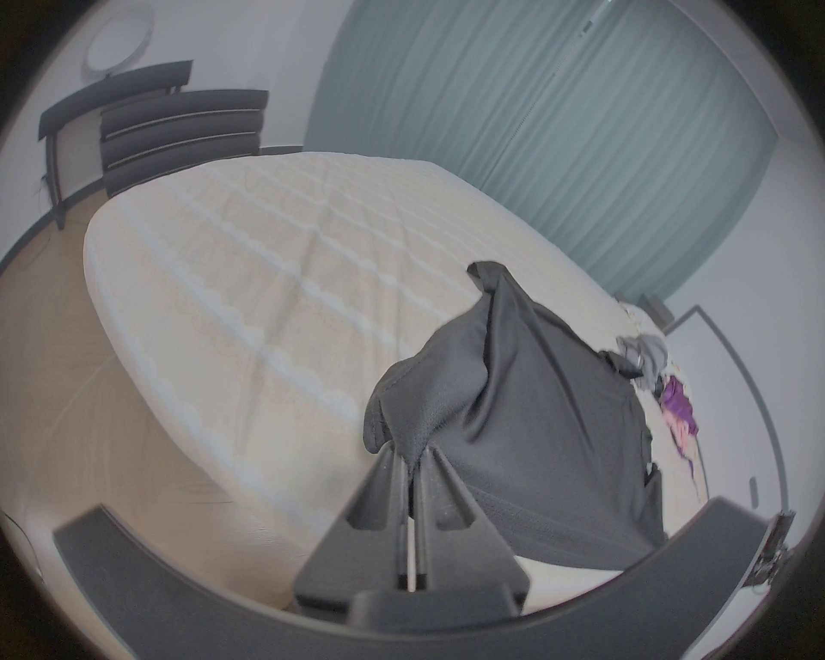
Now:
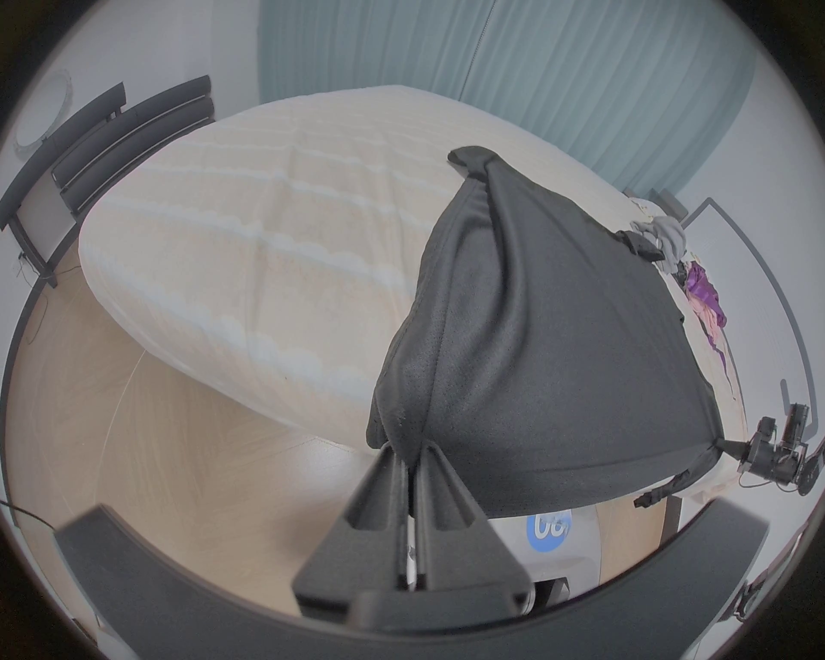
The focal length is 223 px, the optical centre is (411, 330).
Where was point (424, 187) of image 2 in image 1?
[429, 312]
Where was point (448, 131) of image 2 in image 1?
[464, 235]
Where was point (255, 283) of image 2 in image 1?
[246, 404]
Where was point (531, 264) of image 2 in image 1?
[511, 417]
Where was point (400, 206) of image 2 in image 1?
[401, 337]
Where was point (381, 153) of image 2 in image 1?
[396, 259]
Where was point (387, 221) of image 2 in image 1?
[385, 356]
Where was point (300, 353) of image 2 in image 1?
[281, 489]
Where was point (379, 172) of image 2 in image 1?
[389, 286]
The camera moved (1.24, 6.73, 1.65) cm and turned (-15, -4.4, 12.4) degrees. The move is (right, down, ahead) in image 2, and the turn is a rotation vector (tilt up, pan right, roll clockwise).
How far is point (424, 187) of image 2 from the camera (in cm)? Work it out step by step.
Same point in image 1: (429, 312)
Lens distortion: too large to triangulate
Depth by eye ≈ 21.8 cm
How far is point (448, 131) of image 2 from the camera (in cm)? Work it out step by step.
Same point in image 1: (464, 235)
Lens distortion: too large to triangulate
Depth by eye ≈ 36.4 cm
